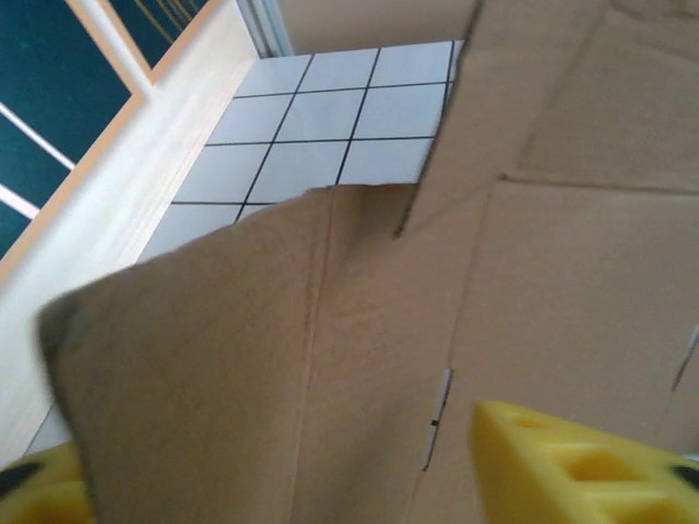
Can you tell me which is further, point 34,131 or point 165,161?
point 165,161

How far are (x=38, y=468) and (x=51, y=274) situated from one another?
0.370 meters

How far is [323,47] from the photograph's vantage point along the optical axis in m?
0.659

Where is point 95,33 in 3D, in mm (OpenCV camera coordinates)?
(-234, -215, 397)

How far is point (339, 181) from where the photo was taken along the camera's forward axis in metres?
0.460

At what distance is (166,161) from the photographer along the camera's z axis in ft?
1.614

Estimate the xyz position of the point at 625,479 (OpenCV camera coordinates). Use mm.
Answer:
(43, 34, 67)

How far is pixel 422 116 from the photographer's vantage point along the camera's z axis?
492 millimetres

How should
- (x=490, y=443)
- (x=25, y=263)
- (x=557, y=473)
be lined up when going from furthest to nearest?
(x=25, y=263)
(x=490, y=443)
(x=557, y=473)

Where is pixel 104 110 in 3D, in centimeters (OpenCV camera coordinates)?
(-23.3, -14.7, 41.0)

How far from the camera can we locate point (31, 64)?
0.343 metres

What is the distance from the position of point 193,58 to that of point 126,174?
186mm

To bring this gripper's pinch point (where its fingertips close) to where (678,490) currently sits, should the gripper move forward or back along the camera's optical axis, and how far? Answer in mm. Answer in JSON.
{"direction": "back", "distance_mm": 36}

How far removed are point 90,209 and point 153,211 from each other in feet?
0.265

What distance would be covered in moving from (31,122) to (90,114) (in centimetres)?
5.8

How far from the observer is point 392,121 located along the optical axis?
19.59 inches

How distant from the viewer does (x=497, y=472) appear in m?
0.081

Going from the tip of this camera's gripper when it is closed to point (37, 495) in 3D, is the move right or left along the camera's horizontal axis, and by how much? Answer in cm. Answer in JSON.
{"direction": "left", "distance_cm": 4.3}

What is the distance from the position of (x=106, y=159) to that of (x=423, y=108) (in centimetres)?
34.2

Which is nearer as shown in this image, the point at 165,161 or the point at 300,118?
the point at 165,161

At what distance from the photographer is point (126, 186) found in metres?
0.440

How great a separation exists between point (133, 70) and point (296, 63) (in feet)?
0.829

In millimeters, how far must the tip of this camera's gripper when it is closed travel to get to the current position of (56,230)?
380

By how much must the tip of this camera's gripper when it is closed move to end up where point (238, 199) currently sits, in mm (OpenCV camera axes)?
(-122, -107, 386)

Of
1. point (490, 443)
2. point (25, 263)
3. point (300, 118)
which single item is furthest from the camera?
point (300, 118)

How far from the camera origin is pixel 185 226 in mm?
472
